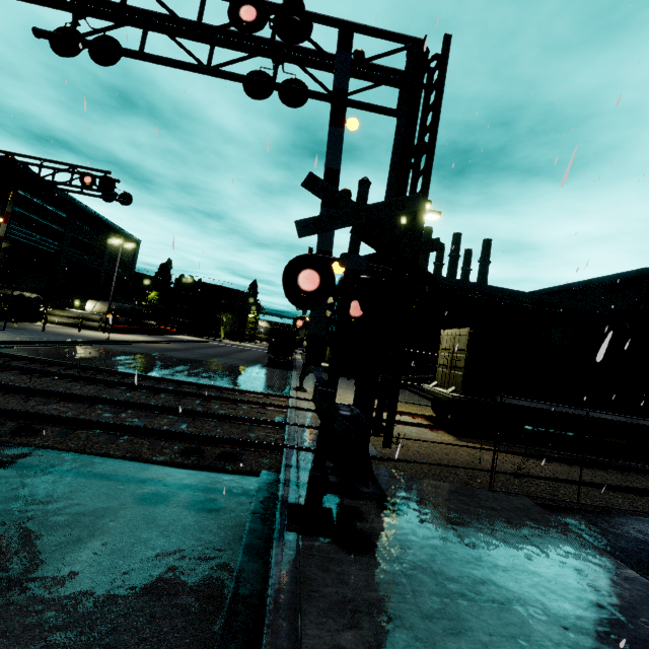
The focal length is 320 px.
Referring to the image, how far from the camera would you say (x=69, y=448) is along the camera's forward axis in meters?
6.35

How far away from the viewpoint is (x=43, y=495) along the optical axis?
4.73 m

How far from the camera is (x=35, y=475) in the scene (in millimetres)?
5246

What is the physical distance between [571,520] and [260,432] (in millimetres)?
7312

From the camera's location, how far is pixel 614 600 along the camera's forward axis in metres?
4.05

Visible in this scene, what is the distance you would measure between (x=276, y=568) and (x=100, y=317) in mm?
43609

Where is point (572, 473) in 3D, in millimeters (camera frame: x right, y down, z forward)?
(7247, 4342, 9484)

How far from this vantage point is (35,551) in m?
3.67

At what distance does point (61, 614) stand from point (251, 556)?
6.15 ft

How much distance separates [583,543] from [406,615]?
4.16 m

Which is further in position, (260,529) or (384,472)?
(384,472)

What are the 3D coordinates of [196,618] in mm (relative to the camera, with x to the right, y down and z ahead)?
(-1252, 2864, 3166)

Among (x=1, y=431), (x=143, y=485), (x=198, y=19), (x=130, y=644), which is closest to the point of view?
(x=130, y=644)

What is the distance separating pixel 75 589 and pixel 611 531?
890 centimetres

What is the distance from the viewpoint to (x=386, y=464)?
7.61 m

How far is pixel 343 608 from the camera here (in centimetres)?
323

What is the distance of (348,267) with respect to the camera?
475cm

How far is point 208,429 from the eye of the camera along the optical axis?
28.3 ft

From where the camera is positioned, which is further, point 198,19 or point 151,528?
point 198,19

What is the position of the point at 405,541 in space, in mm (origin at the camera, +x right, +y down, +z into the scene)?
(1146, 3078, 4613)

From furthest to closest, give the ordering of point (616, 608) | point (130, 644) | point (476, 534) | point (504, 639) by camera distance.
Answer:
point (476, 534)
point (616, 608)
point (504, 639)
point (130, 644)

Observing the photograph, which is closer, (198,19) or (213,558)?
(213,558)

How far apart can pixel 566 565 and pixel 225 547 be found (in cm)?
482
